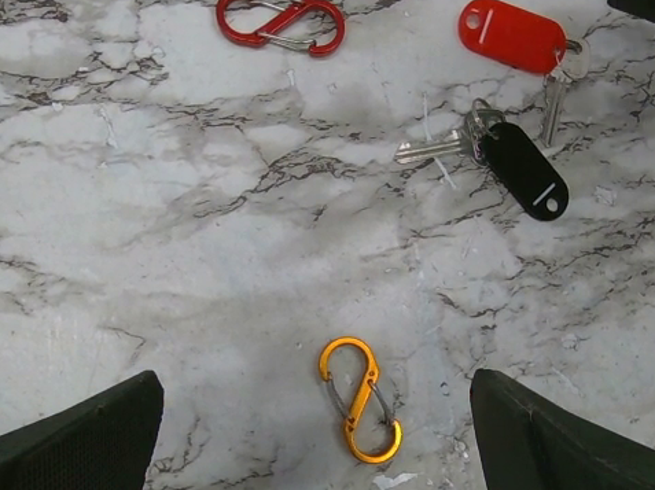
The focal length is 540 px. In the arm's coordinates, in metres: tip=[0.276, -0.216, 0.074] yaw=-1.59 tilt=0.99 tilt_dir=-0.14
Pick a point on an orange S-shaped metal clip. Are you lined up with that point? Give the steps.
Orange S-shaped metal clip: pixel (370, 383)
Where the gripper would land, going straight down: (294, 379)
Offset right in the image ≈ 0.029 m
Offset up in the image ≈ -0.002 m
Image right, in the arm's axes = (cos(yaw), sin(yaw)) = (cos(-1.59), sin(-1.59)) = (-0.019, -1.000)
Image up, in the arm's axes = (-sin(yaw), cos(yaw)) = (1.000, -0.019)
Move = offset right * image right + offset up * image up = 0.029 * (-0.019, -1.000) + (-0.002) * (1.000, -0.019) = (-0.003, -0.029) m
Goal = tip + move = (0.276, -0.216) + (-0.003, -0.029) = (0.273, -0.245) m
Length of the move = sqrt((-0.003)^2 + (-0.029)^2) = 0.029 m
Lined up (within 0.02 m)? 0.029 >= 0.02, so no
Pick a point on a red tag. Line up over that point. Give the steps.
Red tag: pixel (497, 30)
Where the gripper would land, going straight down: (294, 379)
Offset right in the image ≈ 0.086 m
Offset up in the image ≈ 0.148 m
Image right, in the arm's axes = (cos(yaw), sin(yaw)) = (cos(-1.59), sin(-1.59)) = (-0.019, -1.000)
Image up, in the arm's axes = (-sin(yaw), cos(yaw)) = (1.000, -0.019)
Move = offset right * image right + offset up * image up = 0.086 * (-0.019, -1.000) + 0.148 * (1.000, -0.019) = (0.146, -0.089) m
Goal = tip + move = (0.276, -0.216) + (0.146, -0.089) = (0.422, -0.305) m
Length of the move = sqrt(0.146^2 + (-0.089)^2) = 0.171 m
Lined up before the move (within 0.02 m)? 0.171 >= 0.02, so no
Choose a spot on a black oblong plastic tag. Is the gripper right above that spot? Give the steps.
Black oblong plastic tag: pixel (516, 161)
Where the gripper would land, going straight down: (294, 379)
Offset right in the image ≈ 0.093 m
Offset up in the image ≈ 0.091 m
Image right, in the arm's axes = (cos(yaw), sin(yaw)) = (cos(-1.59), sin(-1.59)) = (-0.019, -1.000)
Image up, in the arm's axes = (-sin(yaw), cos(yaw)) = (1.000, -0.019)
Move = offset right * image right + offset up * image up = 0.093 * (-0.019, -1.000) + 0.091 * (1.000, -0.019) = (0.089, -0.095) m
Goal = tip + move = (0.276, -0.216) + (0.089, -0.095) = (0.365, -0.311) m
Length of the move = sqrt(0.089^2 + (-0.095)^2) = 0.130 m
Lined up (within 0.02 m)? 0.130 >= 0.02, so no
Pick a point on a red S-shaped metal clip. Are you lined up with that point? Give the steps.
Red S-shaped metal clip: pixel (302, 6)
Where the gripper would land, going straight down: (294, 379)
Offset right in the image ≈ 0.002 m
Offset up in the image ≈ 0.149 m
Image right, in the arm's axes = (cos(yaw), sin(yaw)) = (cos(-1.59), sin(-1.59)) = (-0.019, -1.000)
Image up, in the arm's axes = (-sin(yaw), cos(yaw)) = (1.000, -0.019)
Move = offset right * image right + offset up * image up = 0.002 * (-0.019, -1.000) + 0.149 * (1.000, -0.019) = (0.149, -0.005) m
Goal = tip + move = (0.276, -0.216) + (0.149, -0.005) = (0.425, -0.221) m
Length of the move = sqrt(0.149^2 + (-0.005)^2) = 0.149 m
Lined up (within 0.02 m)? 0.149 >= 0.02, so no
